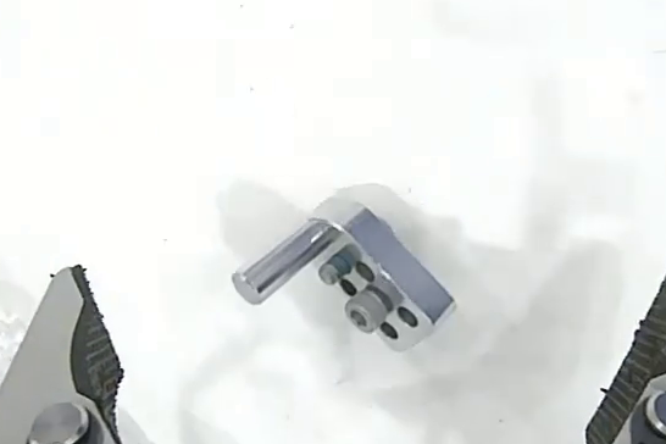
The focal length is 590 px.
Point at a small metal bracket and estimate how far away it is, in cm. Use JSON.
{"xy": [397, 300], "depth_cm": 14.4}
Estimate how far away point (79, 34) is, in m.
0.18
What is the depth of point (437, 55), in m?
0.15
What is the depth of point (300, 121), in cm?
16.2
